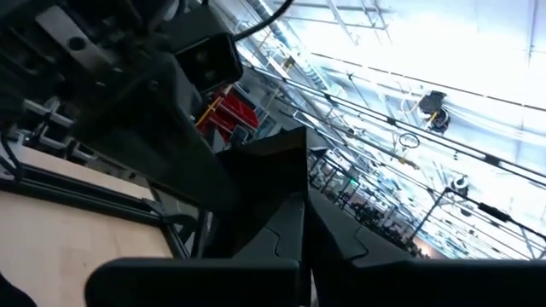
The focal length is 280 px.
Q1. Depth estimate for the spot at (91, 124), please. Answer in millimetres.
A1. About 122 mm

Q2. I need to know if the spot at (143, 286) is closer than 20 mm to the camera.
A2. No

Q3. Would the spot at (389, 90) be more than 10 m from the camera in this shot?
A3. No

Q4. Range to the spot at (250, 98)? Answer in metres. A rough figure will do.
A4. About 5.19 m

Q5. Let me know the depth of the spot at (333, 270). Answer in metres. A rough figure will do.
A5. About 0.07 m

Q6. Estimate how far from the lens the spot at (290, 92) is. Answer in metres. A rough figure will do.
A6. About 5.23 m

